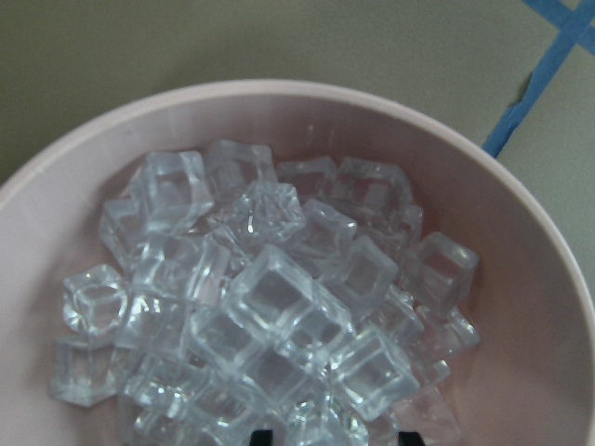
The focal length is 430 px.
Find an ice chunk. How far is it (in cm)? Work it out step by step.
Position in the image: (370, 372)
Edges: (342, 399), (401, 350)
Size in the image = √((401 − 342)² + (399 − 350)²) = 77 px
Actual size ≈ 2.9 cm
Distance = focal length × actual size / size in the image = 430 × 2.9 / 77 = 16.2 cm
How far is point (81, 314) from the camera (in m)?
0.163
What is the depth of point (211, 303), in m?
0.154
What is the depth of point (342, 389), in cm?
15.9
